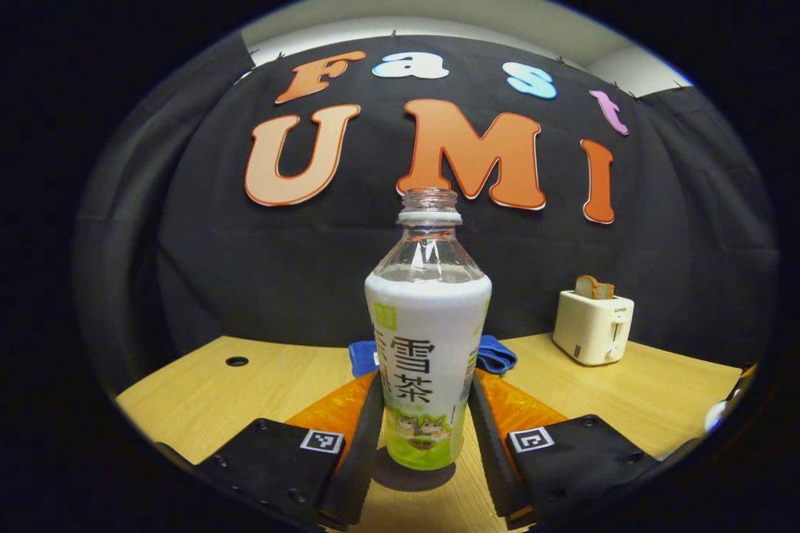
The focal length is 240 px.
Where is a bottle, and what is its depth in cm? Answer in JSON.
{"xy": [428, 287], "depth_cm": 8.5}
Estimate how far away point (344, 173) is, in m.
0.38
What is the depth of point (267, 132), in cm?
32.1
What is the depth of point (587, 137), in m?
0.43
